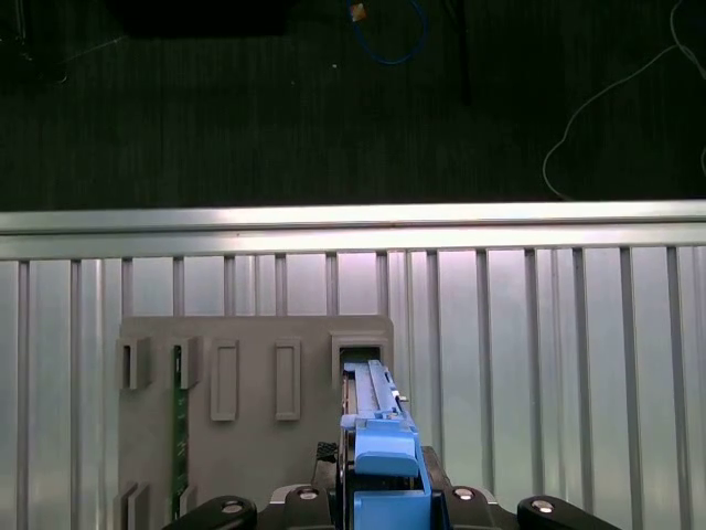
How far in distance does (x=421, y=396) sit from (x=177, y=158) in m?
1.031

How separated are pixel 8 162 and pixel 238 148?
0.601 metres

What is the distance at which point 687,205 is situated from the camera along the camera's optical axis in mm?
353

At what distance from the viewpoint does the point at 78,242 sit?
1.094 feet

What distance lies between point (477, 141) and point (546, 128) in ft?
0.651

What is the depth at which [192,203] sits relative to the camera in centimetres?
114.0

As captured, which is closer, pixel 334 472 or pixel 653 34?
pixel 334 472

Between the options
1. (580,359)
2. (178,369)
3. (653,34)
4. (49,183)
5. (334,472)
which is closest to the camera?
(334,472)

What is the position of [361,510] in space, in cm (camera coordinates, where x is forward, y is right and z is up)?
(10.6, 0.2, -5.8)

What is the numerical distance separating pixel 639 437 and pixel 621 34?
127.9 centimetres

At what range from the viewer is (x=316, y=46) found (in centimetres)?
116.4

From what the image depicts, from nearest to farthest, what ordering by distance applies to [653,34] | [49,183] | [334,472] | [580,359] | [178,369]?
1. [334,472]
2. [178,369]
3. [580,359]
4. [49,183]
5. [653,34]

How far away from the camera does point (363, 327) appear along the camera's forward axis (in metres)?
0.328

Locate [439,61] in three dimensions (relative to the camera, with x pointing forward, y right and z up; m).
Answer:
(1.176, 0.233, 0.567)

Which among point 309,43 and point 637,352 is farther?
point 309,43

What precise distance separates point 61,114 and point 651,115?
159.9cm

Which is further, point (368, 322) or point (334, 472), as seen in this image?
point (368, 322)

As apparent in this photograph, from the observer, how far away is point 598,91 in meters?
1.195

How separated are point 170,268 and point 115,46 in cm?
111.4

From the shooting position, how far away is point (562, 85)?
3.904ft

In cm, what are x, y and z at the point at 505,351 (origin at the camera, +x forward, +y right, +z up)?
(34.6, 12.1, -6.4)

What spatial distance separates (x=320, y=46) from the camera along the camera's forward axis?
1.164m

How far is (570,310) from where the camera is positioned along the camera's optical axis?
0.349m
